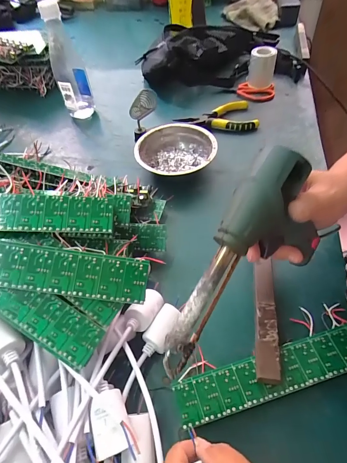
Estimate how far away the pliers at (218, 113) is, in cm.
55.4
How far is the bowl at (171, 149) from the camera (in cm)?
48.3
